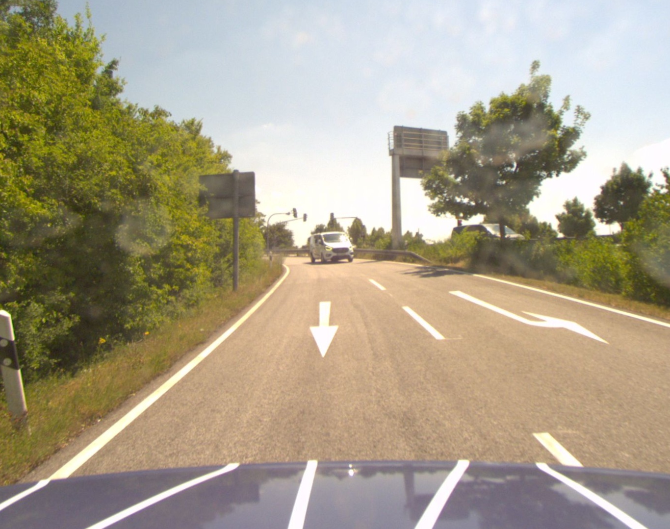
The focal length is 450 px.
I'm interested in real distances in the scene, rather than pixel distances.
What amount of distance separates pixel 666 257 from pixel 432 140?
78.2ft

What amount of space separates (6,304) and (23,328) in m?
0.82

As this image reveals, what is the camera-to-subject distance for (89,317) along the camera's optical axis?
6.32 m

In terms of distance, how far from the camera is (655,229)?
9678 mm

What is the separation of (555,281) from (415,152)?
1694 centimetres

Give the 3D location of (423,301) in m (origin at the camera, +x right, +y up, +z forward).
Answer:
(2.09, -0.87, 10.96)

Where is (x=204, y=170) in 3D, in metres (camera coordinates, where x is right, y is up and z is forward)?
(-7.28, 5.24, 24.13)

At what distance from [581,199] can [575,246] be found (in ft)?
160

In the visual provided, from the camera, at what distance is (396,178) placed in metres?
29.2

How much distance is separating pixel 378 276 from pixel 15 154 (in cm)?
1313

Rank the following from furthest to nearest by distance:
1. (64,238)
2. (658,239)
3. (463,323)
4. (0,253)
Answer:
(658,239) → (463,323) → (64,238) → (0,253)

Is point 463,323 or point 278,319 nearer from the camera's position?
point 463,323

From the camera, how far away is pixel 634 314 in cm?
856

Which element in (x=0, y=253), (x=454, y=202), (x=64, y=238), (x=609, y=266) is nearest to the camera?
(x=0, y=253)

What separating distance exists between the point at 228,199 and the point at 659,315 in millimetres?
11684

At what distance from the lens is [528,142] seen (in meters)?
16.4

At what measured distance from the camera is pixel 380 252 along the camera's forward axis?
29402 mm

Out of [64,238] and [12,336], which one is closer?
[12,336]

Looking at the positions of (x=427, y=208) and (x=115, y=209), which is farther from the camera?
(x=427, y=208)

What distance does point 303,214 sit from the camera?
75213 mm

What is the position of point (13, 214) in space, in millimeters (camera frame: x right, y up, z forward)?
(-3736, 579, 4962)

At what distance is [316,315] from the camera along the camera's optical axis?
9671 millimetres

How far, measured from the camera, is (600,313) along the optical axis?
8.56 meters
